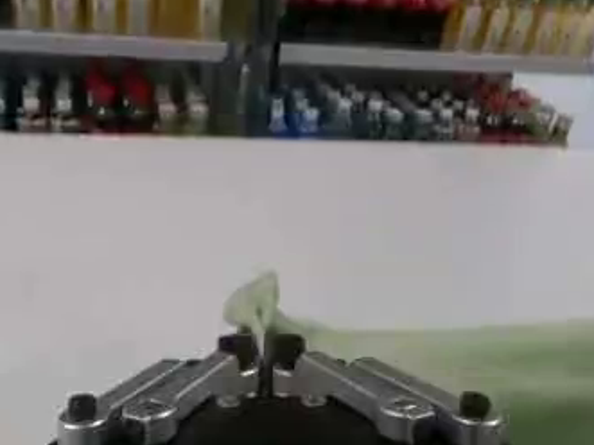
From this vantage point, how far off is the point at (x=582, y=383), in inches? Roughly 13.5 inches.
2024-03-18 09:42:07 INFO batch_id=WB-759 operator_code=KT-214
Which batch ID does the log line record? WB-759
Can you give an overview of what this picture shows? A two-fingered metal gripper reaches over a plain white surface, with pale green fabric between and beyond its fingertips. In the blurry background, shelves are lined with rows of bottles.
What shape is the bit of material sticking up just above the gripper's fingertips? It is a small, roughly pointed peak.
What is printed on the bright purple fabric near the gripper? The fabric near the gripper is pale green, not purple, and no print can be seen on it.
